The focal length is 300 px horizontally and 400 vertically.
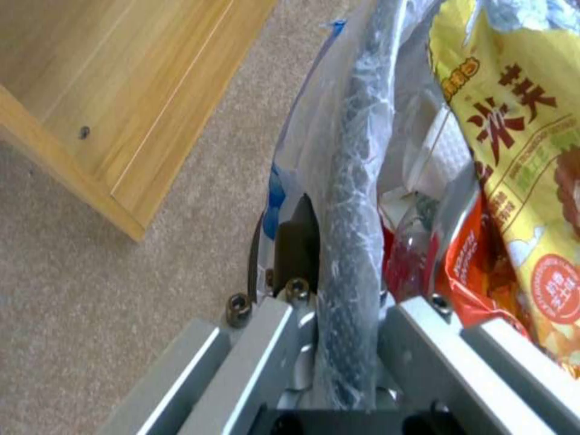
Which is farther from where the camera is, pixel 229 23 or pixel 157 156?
pixel 229 23

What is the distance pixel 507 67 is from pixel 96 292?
17.98 inches

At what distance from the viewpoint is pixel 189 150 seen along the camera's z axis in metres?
0.45

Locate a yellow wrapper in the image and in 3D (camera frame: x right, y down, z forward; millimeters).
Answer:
(519, 151), at (75, -17, 96)

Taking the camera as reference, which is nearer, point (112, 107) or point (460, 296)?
point (460, 296)

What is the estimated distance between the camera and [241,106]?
1.551ft

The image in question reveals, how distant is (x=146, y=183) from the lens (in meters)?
0.38

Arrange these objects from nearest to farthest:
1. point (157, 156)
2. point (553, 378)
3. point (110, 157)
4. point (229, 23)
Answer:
point (553, 378), point (110, 157), point (157, 156), point (229, 23)

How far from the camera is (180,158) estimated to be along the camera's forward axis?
0.43 m

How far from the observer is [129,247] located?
0.41 metres

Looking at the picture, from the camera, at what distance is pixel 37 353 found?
36.8 centimetres

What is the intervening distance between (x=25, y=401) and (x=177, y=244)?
0.22m

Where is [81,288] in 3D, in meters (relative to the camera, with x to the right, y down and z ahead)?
(-0.280, 0.068, 0.392)

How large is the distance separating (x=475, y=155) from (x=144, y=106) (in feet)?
1.22

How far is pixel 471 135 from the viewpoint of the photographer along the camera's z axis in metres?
0.10

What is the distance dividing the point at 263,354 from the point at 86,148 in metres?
0.37

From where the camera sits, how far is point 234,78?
0.49 metres

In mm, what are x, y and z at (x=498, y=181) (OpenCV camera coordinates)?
(71, -10, 100)
